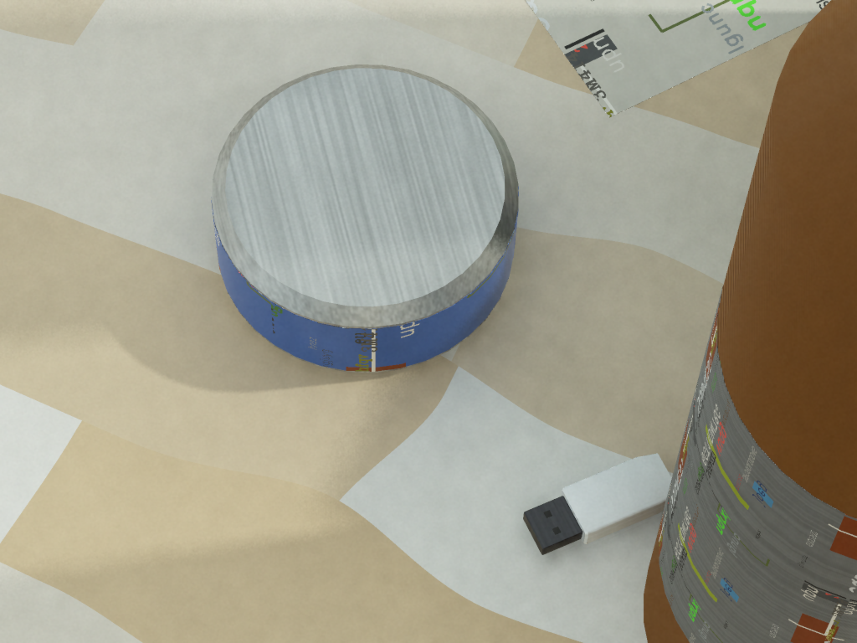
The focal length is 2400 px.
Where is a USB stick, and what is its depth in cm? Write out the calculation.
Pixel: (601, 504)
Edges: (588, 477), (611, 532)
Span in pixels = √((611 − 588)² + (532 − 477)²) = 60 px
True span ≈ 1.6 cm
Distance = focal length × true span / span in pixels = 2400 × 1.6 / 60 = 64.0 cm
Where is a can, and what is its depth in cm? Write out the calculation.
Pixel: (365, 218)
Edges: (364, 64), (364, 372)
Span in pixels = 372 − 64 = 308 px
True span ≈ 8.8 cm
Distance = focal length × true span / span in pixels = 2400 × 8.8 / 308 = 68.6 cm
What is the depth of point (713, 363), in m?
0.507
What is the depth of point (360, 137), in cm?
66.6
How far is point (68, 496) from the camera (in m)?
0.651
